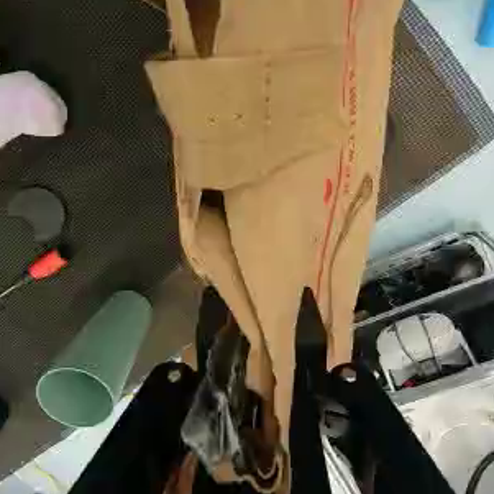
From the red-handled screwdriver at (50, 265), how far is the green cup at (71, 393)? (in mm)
Roughly 178 millimeters in a straight line.
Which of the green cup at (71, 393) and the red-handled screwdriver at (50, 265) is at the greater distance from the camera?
The red-handled screwdriver is the farther one.
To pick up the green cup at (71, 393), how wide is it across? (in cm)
I'd say 7.8 centimeters.
